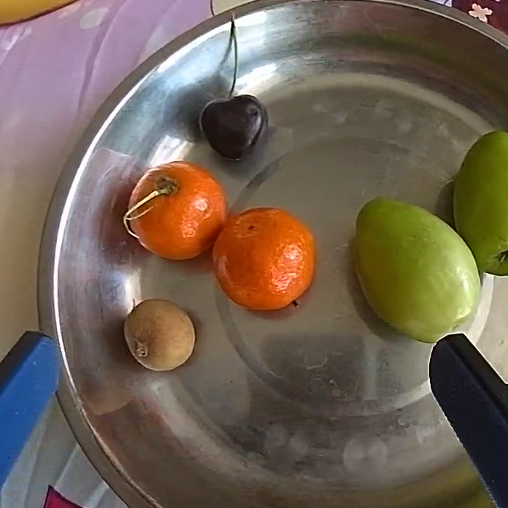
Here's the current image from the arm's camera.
In the real world, how wide is the small brown longan at (157, 329)? No need to be exact. Just about 27 millimeters.
In the real world, how wide is the dark cherry at (233, 125)? No need to be exact. Just about 28 millimeters.
What's the distance to the small brown longan at (157, 329) from the camera position? No need to be exact. It's roughly 152 millimeters from the lens.
The small brown longan at (157, 329) from the dark cherry at (233, 125), distance? No need to be exact. Around 86 millimeters.
